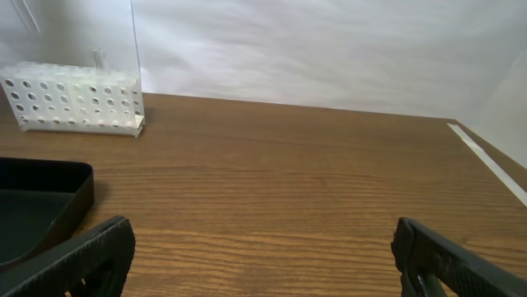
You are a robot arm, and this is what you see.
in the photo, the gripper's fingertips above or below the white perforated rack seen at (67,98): below
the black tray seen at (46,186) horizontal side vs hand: left
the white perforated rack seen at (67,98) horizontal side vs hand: left
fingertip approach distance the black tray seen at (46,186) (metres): 0.158
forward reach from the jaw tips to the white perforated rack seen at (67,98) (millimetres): 300
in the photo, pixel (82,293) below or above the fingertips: below
